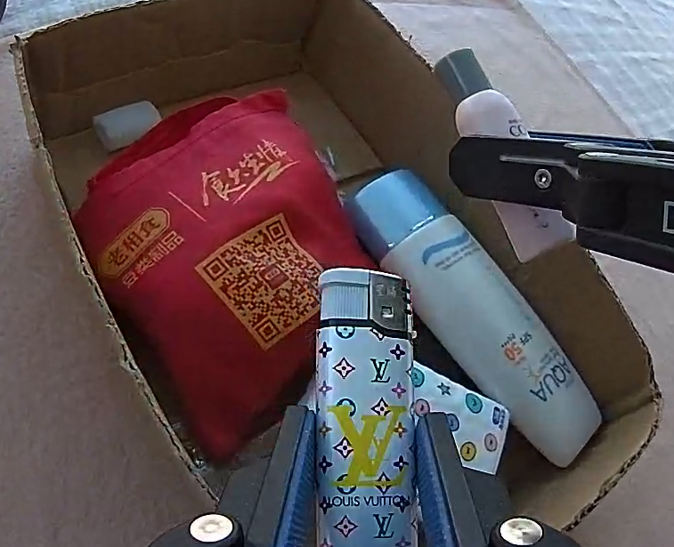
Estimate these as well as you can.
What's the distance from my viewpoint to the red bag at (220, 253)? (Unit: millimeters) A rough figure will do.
175
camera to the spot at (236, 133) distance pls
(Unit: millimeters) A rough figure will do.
201
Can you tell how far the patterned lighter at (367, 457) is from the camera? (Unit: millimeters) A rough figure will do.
111
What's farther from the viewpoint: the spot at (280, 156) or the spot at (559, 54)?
spot at (559, 54)
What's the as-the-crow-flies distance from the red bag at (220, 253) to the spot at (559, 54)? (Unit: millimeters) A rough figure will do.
380
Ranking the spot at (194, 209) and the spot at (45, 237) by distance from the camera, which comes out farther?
spot at (45, 237)
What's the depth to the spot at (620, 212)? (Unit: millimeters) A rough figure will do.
83
